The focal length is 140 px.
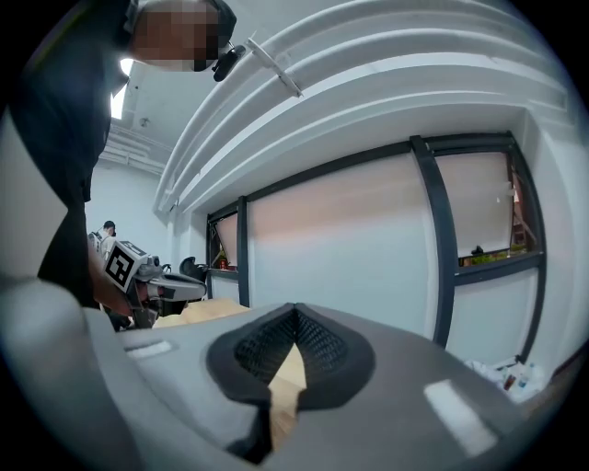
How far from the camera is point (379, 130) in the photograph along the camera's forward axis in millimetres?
638

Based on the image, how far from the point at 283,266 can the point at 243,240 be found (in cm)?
56.9

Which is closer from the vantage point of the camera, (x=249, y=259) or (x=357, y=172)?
(x=357, y=172)

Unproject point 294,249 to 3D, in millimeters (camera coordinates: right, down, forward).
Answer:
(2, 123, 1157)

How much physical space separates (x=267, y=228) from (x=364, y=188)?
93.5 cm

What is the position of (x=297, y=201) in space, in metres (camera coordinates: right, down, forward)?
(0.026, -0.289, 1.176)

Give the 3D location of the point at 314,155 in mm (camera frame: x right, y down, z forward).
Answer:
(142, -577, 917)

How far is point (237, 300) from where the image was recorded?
153.5 cm

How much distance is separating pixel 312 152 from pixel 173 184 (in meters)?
1.93

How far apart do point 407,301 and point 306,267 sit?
76.0cm

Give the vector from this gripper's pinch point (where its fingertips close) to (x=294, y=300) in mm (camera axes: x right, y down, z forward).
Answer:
(9, 507, 1013)

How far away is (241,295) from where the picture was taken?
1.34 metres

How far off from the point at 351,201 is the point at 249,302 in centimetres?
141.3

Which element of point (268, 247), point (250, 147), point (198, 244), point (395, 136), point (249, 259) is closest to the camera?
point (395, 136)

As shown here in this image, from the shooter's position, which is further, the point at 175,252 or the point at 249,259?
the point at 175,252

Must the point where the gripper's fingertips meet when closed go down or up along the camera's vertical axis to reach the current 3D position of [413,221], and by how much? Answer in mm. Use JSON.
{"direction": "up", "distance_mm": 141}

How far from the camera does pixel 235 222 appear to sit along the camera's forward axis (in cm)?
169.0

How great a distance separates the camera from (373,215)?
2.782 ft

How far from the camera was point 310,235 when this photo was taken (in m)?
1.09

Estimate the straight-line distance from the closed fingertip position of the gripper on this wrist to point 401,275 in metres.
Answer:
0.94

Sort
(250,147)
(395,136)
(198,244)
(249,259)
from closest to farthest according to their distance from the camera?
1. (395,136)
2. (250,147)
3. (249,259)
4. (198,244)

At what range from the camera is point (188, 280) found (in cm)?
24.5

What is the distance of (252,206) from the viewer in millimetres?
1500

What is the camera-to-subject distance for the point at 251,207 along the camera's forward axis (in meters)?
1.50

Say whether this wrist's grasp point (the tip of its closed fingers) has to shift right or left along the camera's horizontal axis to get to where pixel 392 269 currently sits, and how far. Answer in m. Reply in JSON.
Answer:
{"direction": "right", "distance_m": 0.627}

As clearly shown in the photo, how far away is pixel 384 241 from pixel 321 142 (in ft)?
2.47

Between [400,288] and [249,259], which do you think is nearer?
[400,288]
